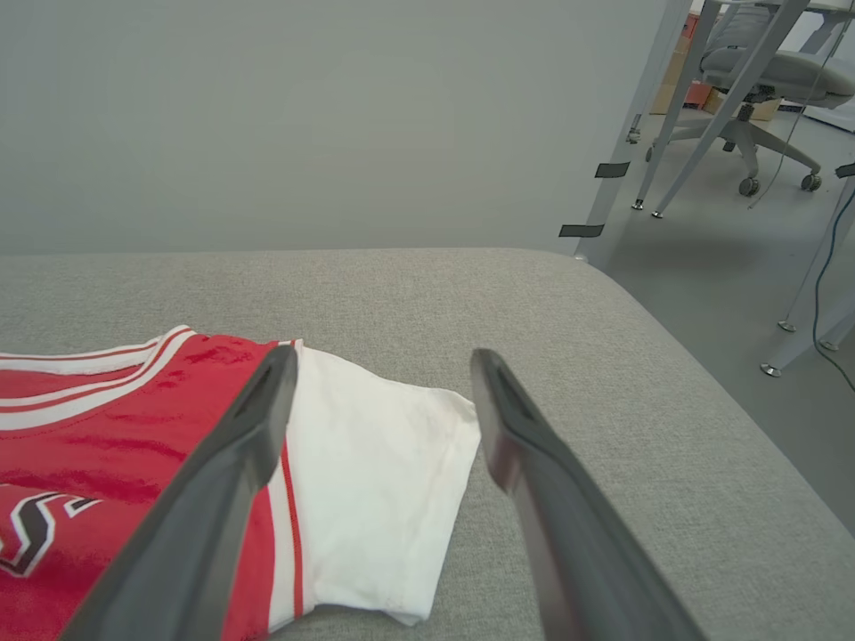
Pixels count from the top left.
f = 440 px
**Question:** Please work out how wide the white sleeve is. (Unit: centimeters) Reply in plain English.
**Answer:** 8.4 centimeters

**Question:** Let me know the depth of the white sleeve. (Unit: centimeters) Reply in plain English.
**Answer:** 24.0 centimeters from the camera.

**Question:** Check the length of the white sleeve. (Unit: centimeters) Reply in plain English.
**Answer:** Approximately 12.1 centimeters.

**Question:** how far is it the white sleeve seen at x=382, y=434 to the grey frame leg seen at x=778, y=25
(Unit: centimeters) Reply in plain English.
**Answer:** Somewhere around 150.3 centimeters.

